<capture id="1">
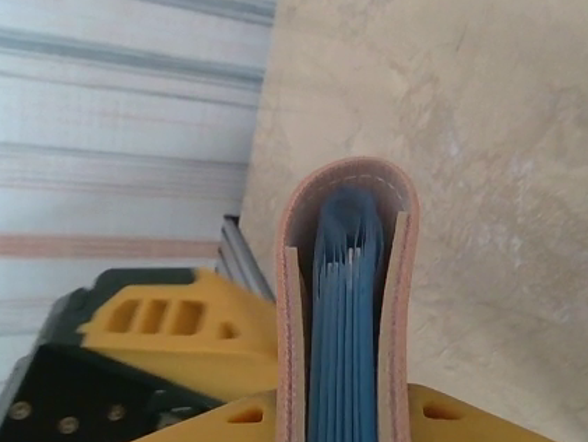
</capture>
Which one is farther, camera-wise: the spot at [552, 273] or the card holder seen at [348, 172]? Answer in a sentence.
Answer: My answer is the spot at [552, 273].
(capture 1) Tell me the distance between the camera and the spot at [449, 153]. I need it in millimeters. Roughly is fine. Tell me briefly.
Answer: Looks like 279 mm.
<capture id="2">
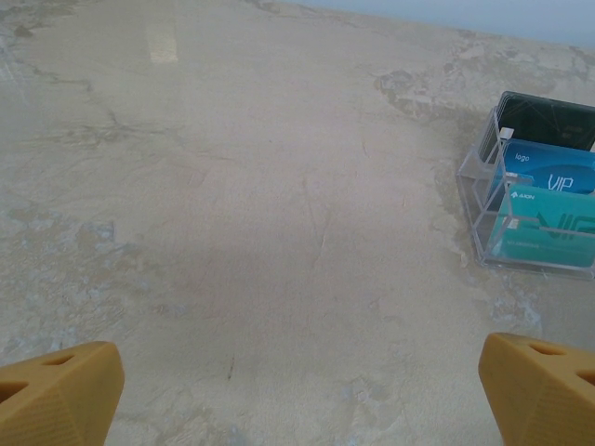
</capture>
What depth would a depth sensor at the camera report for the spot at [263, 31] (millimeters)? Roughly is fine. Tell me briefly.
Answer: 416 mm, roughly.
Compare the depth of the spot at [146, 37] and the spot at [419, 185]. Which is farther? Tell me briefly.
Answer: the spot at [146, 37]
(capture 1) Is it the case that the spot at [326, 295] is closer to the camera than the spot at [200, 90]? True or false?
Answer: True
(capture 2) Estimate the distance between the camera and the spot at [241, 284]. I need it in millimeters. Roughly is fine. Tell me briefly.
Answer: Around 251 mm.
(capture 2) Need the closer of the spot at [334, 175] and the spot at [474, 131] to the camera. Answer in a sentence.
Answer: The spot at [334, 175] is nearer.
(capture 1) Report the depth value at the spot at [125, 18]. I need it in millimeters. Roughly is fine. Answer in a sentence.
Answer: It's roughly 571 mm from the lens.
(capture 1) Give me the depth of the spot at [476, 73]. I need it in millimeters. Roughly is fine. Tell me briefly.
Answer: Roughly 260 mm from the viewpoint.
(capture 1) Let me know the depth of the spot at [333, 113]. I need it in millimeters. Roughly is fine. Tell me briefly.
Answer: Looks like 414 mm.
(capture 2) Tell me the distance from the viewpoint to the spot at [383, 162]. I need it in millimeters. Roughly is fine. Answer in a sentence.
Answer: Its depth is about 333 mm.
